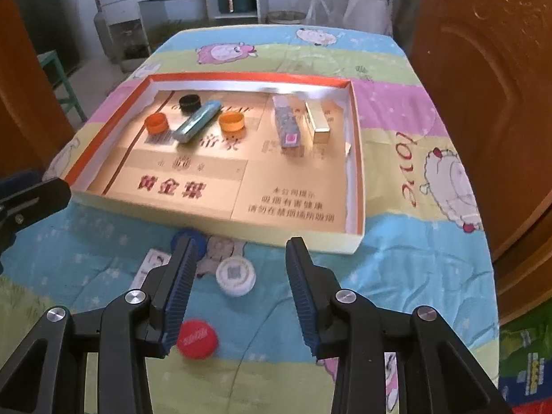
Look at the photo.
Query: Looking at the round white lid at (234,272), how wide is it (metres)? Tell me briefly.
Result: Something like 0.030 m.
